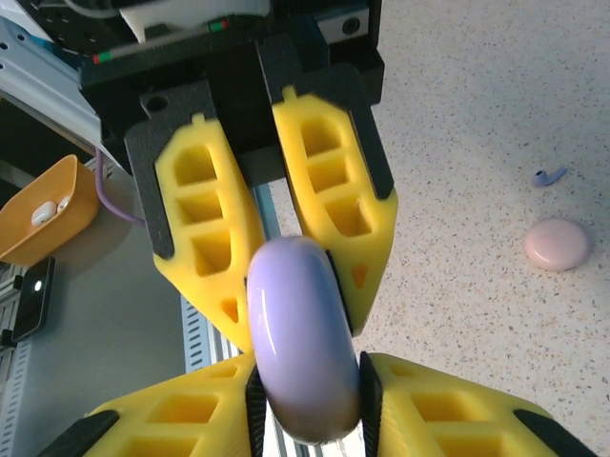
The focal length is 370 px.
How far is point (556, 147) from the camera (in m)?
0.377
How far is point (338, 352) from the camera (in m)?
0.076
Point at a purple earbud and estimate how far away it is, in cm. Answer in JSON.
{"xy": [545, 177], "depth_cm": 35.9}
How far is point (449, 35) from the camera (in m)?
0.510
